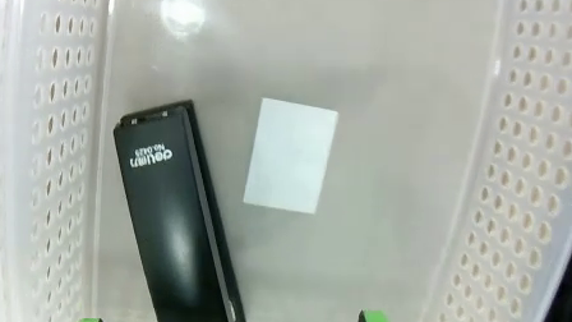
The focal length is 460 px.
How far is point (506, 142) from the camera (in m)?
0.183
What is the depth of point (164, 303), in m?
0.177
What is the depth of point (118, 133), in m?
0.173
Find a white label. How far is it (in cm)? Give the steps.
Pixel: (294, 133)
Endpoints: (281, 208), (300, 105)
Size in pixels = √((300 - 281)² + (208 - 105)²) = 105 px
True size ≈ 4.9 cm
Distance from the camera = focal length · true size / size in pixels = 460 · 4.9 / 105 = 21.5 cm
